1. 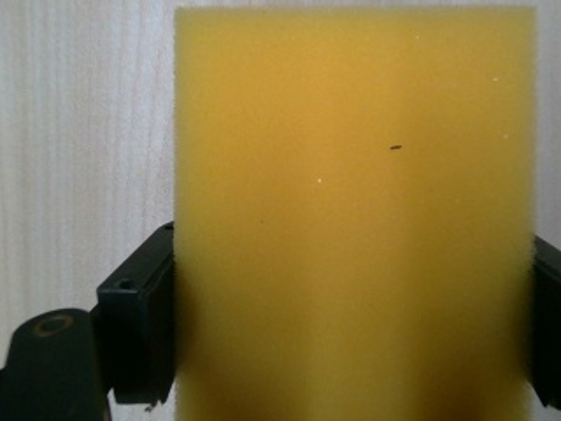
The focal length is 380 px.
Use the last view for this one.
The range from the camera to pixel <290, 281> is 6.3 cm.
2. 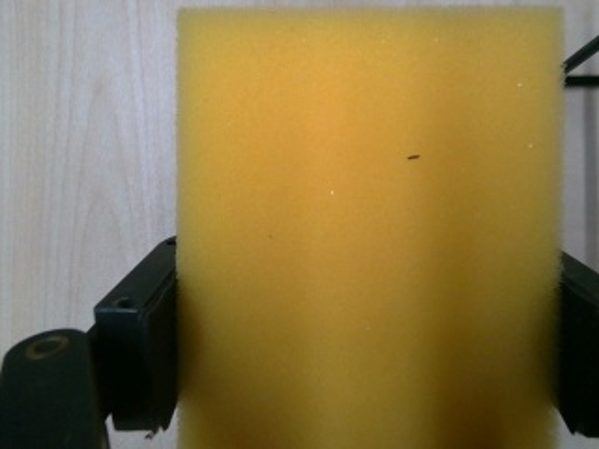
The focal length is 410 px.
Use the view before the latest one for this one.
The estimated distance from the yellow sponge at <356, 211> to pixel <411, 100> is 1.9 cm.
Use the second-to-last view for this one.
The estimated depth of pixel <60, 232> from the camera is 12.1 cm.
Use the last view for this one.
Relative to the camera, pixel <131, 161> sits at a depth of 15.8 cm.
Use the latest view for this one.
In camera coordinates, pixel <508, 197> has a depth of 6.0 cm.
